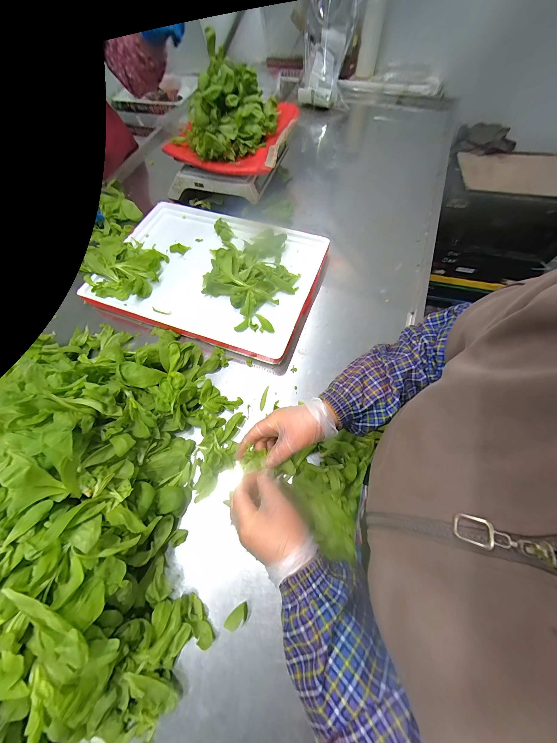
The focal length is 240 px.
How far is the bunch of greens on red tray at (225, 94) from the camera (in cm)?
65.9
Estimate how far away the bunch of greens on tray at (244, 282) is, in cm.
60.4
